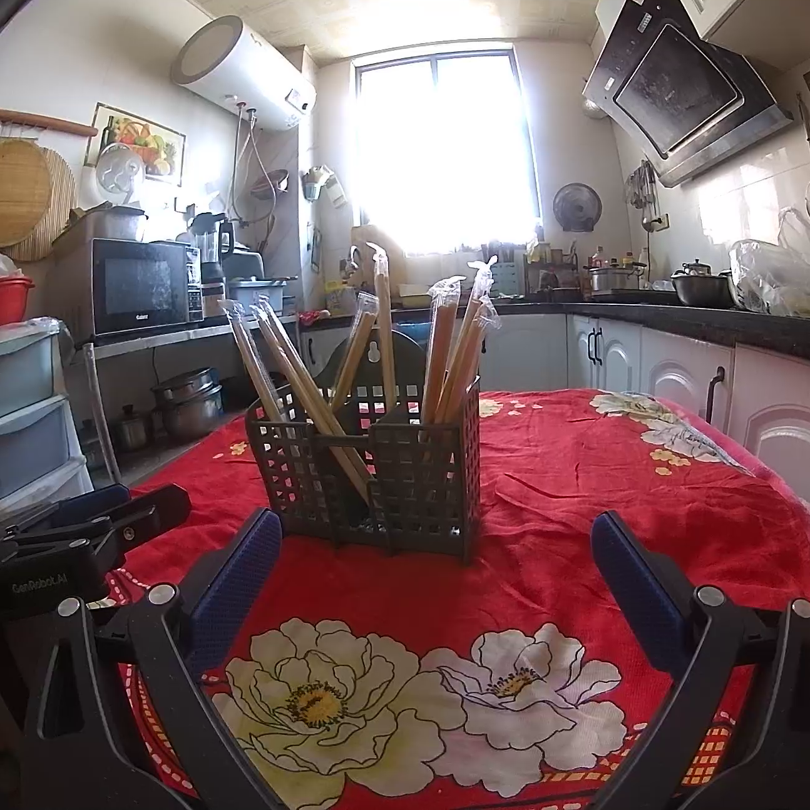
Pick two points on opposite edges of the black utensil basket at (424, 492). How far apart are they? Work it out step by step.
Actual size ≈ 14.9 cm
Edges: (351, 543), (376, 363)
Size in pixels = sqrt((376 - 351)^2 + (543 - 363)^2) = 182 px
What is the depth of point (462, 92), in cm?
193.6
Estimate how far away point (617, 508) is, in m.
0.278
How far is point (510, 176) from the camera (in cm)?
203.1
